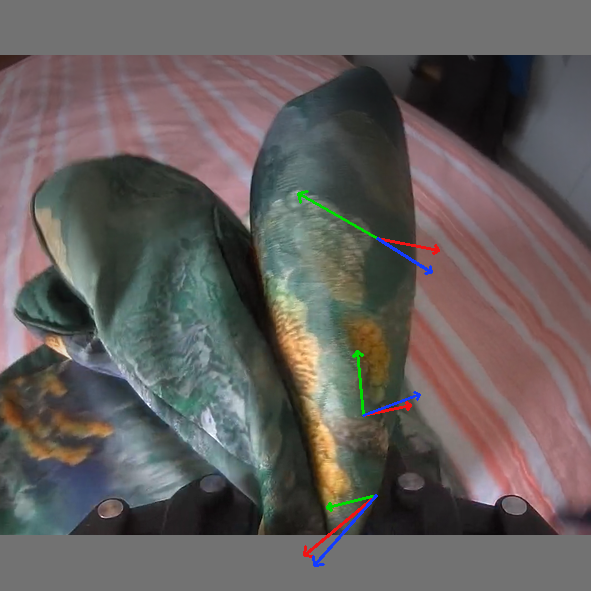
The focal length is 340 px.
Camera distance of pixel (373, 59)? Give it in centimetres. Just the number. 156.9
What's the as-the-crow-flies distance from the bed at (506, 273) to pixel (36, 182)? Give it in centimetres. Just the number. 93.6
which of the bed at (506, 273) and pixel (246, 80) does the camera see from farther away pixel (246, 80)
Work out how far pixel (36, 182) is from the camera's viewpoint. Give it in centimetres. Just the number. 55.3
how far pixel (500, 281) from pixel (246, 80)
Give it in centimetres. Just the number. 88.9
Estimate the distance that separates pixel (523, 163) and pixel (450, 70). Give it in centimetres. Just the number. 86.7
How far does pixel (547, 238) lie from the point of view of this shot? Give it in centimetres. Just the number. 58.4
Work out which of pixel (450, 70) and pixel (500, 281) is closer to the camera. pixel (500, 281)
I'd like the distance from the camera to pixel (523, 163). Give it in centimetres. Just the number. 184.4
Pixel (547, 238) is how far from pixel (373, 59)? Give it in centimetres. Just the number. 156.3
